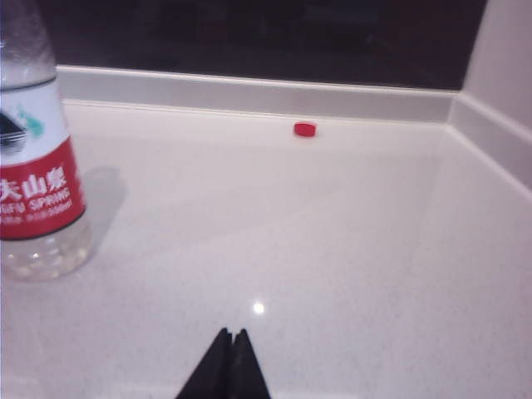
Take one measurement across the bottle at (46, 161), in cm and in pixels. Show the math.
Physical size ≈ 15.4 cm
Endpoints: (46, 33), (46, 278)
Size in pixels = 278 - 33 = 245 px
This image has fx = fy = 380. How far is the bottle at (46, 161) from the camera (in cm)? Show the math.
Depth = focal length × physical size / size in pixels = 380 × 15.4 / 245 = 23.9 cm
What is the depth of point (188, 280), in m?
0.268
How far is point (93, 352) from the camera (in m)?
0.210
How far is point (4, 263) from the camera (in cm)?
24.5
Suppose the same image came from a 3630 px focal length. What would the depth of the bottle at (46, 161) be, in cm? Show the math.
Depth = focal length × physical size / size in pixels = 3630 × 15.4 / 245 = 228.2 cm
